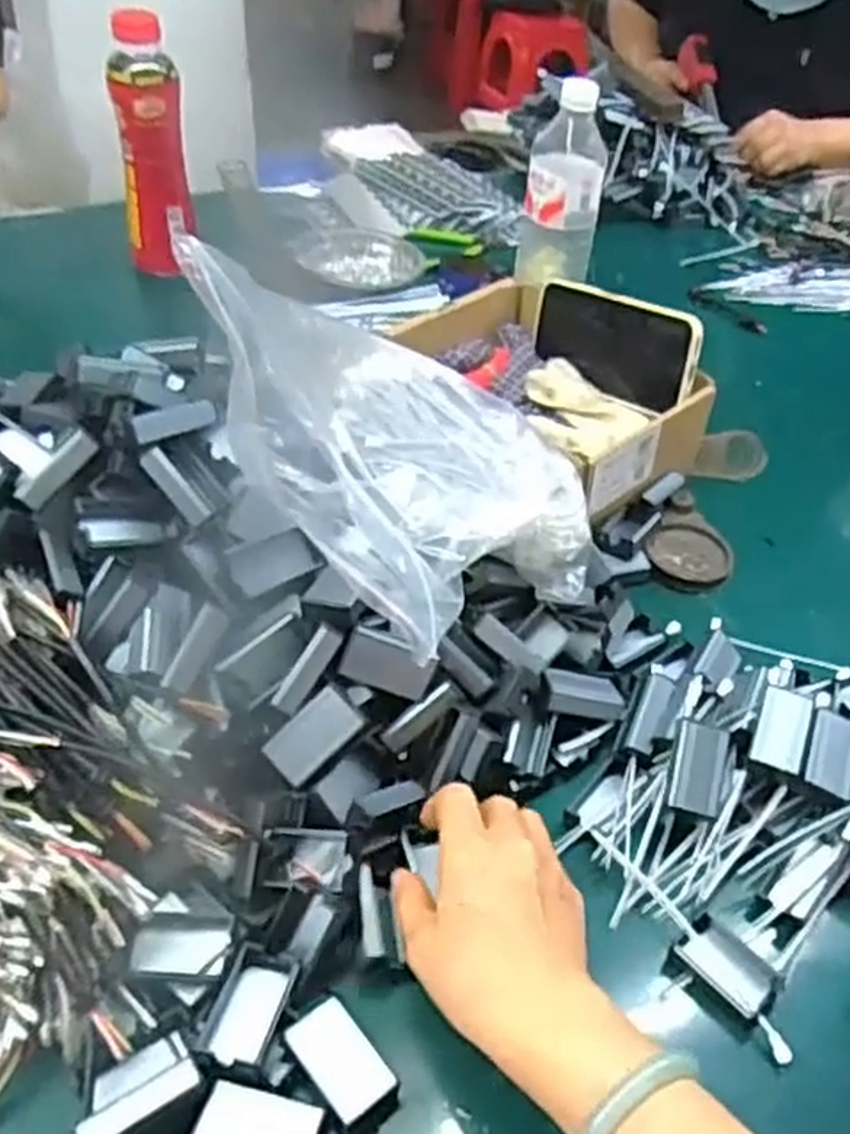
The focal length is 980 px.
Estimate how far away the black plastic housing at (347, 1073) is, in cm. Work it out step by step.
Opposite edges: (303, 1014), (380, 1119)
Physical size ≈ 5.9 cm
Size in pixels = √((380 - 303)² + (1119 - 1014)²) = 130 px
Distance = focal length × physical size / size in pixels = 980 × 5.9 / 130 = 44.5 cm
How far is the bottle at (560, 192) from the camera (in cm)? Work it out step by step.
Opposite edges: (579, 76), (549, 280)
Physical size ≈ 19.2 cm
Size in pixels = √((579 - 549)² + (280 - 76)²) = 206 px
Distance = focal length × physical size / size in pixels = 980 × 19.2 / 206 = 91.3 cm
